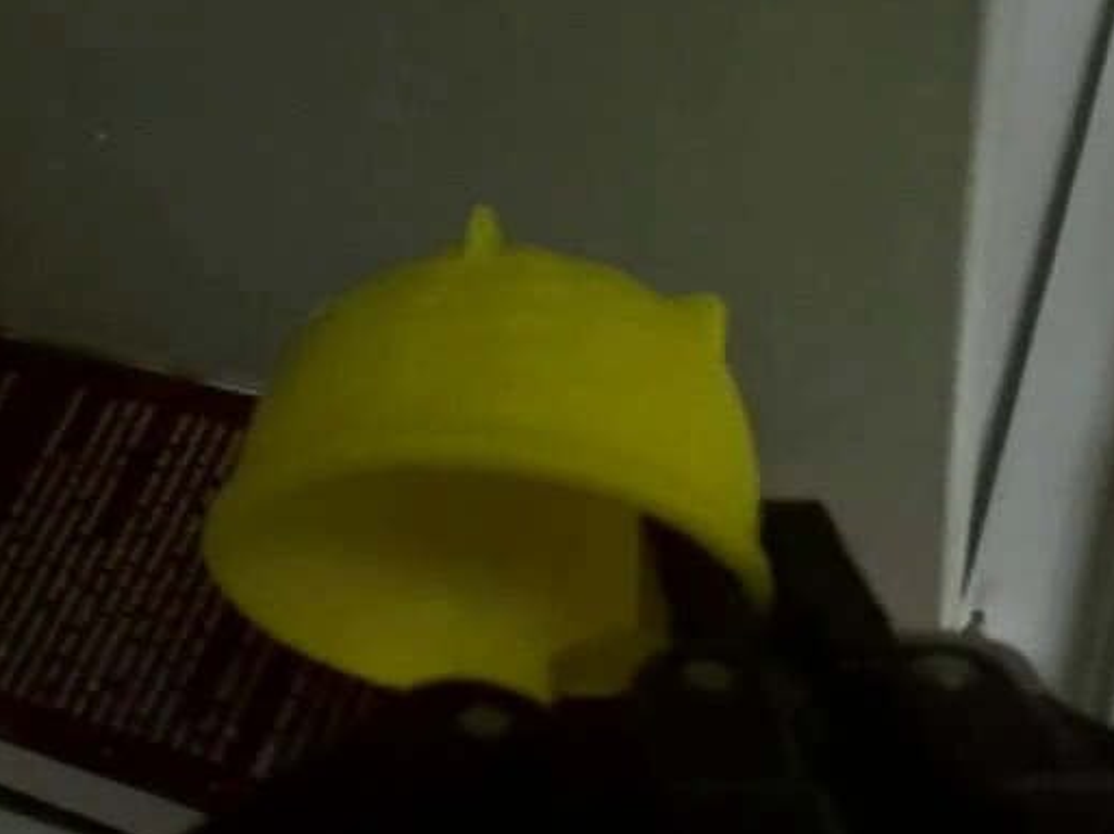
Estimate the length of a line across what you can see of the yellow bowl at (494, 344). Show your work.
Real span: about 5.2 cm
Opposite edges: (269, 386), (773, 578)
Apparent span = sqrt((773 - 269)^2 + (578 - 386)^2) = 539 px
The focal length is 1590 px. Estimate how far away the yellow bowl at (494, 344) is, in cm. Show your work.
Depth = focal length * real span / apparent span = 1590 * 5.2 / 539 = 15.3 cm
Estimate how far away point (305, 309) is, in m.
0.268
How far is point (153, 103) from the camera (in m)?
0.227
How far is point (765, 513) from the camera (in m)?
0.162
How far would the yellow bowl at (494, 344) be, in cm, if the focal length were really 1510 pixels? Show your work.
Depth = focal length * real span / apparent span = 1510 * 5.2 / 539 = 14.6 cm
